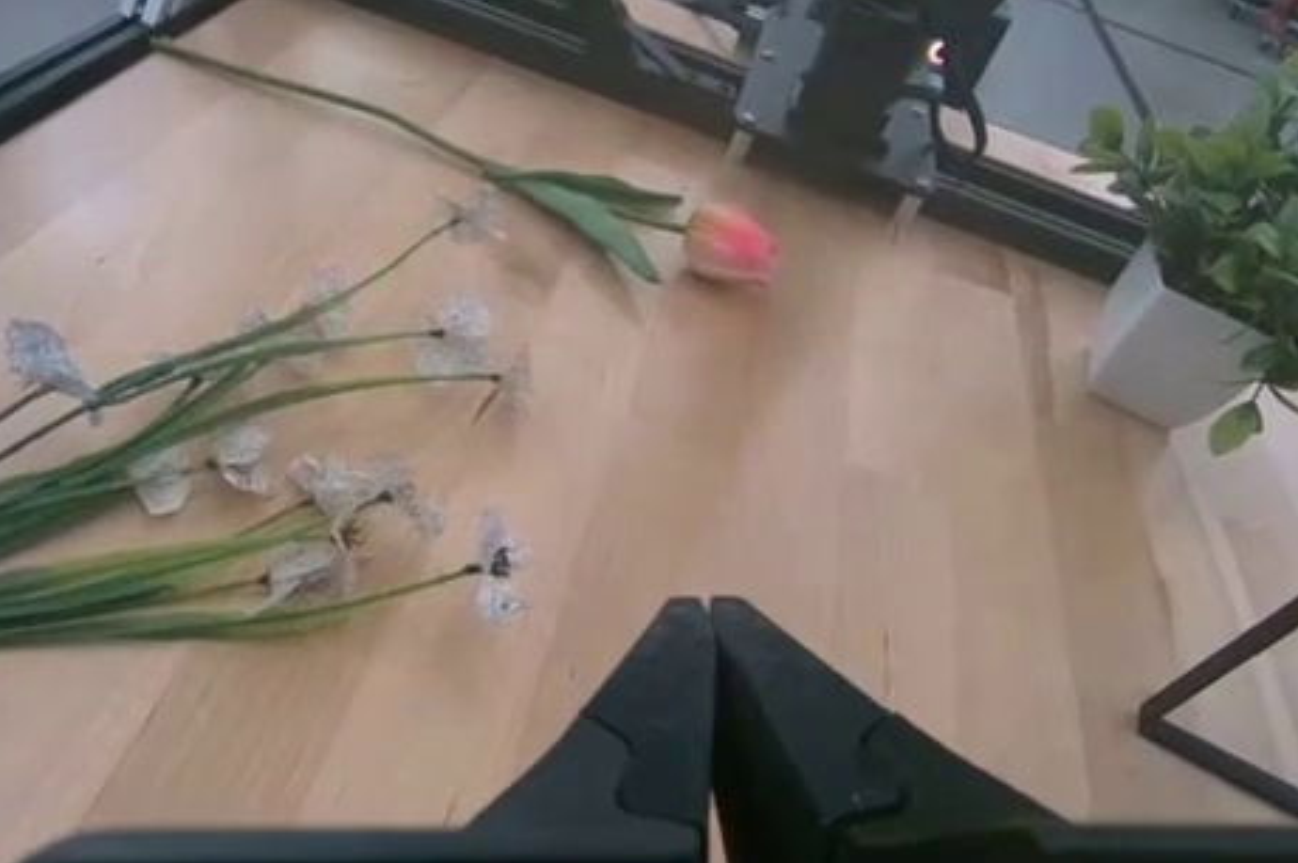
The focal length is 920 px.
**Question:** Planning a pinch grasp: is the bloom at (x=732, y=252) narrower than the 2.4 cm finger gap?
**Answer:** No

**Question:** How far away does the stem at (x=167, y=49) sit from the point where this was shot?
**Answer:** 46 cm

